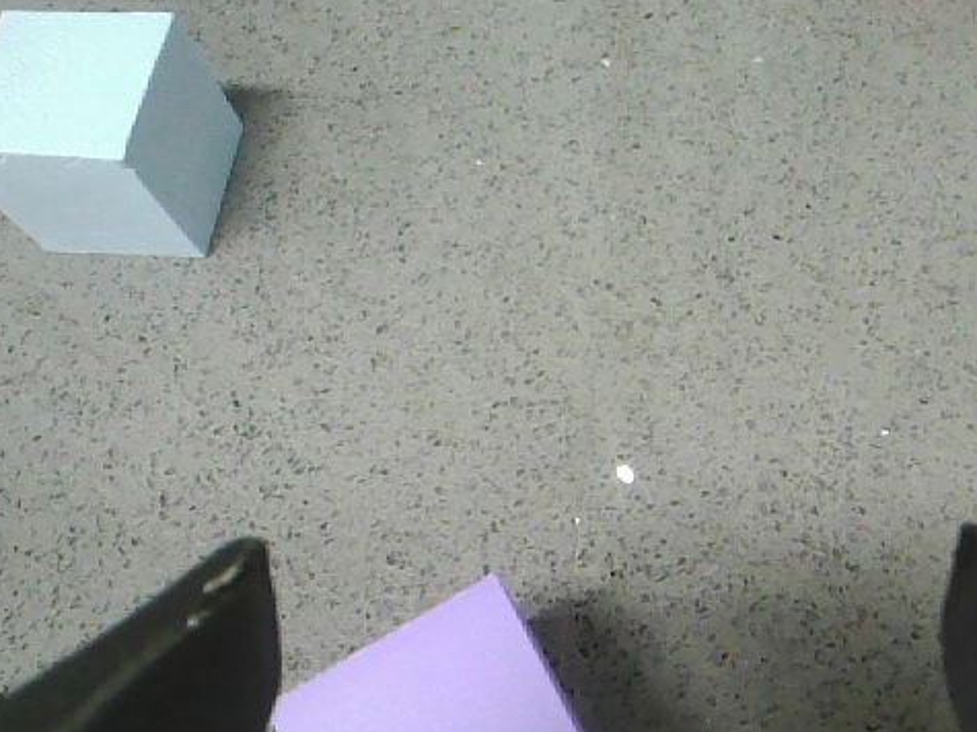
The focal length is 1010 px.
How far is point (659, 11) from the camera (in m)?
0.408
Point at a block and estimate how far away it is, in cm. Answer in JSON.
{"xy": [97, 124], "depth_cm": 31.7}
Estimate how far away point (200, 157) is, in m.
0.360
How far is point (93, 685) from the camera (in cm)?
8.3
